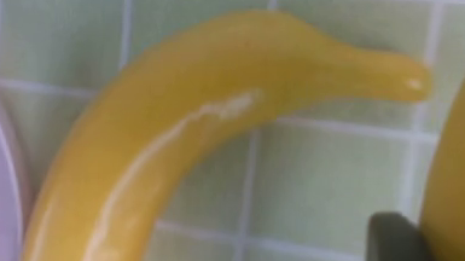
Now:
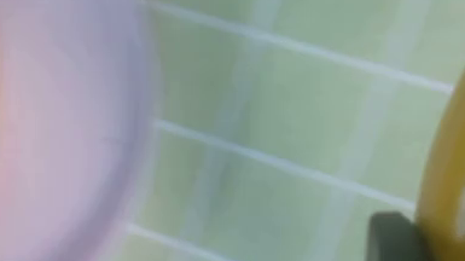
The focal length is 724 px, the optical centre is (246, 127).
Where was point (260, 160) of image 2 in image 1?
[200, 234]
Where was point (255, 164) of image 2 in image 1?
[196, 240]
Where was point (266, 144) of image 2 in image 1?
[204, 216]
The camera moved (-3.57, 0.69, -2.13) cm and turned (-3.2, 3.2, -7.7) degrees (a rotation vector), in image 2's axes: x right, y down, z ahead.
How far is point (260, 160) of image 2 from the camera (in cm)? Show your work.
Same point in image 1: (200, 234)
Lens distortion: small
Without the rotation = (200, 234) rotated by (3.2, -3.2, 7.7) degrees = (149, 184)
Parallax in x = 149 − 260 = -111 px
Pixels from centre = 149 − 246 = -97 px
Depth = (focal length × move right − pixels from centre × move ahead) / parallax = (724 × (-3.57) − (-97) × (-2.13)) / (-111) = (-2584.68 − 206.61) / (-111) = -2791.29 / (-111) = 25.1 cm
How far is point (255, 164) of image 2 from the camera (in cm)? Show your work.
Same point in image 1: (196, 240)
Lens distortion: small
Without the rotation = (196, 240) rotated by (3.2, -3.2, 7.7) degrees = (144, 189)
Parallax in x = 144 − 255 = -111 px
Pixels from centre = 144 − 246 = -102 px
Depth = (focal length × move right − pixels from centre × move ahead) / parallax = (724 × (-3.57) − (-102) × (-2.13)) / (-111) = (-2584.68 − 217.26) / (-111) = -2801.94 / (-111) = 25.2 cm
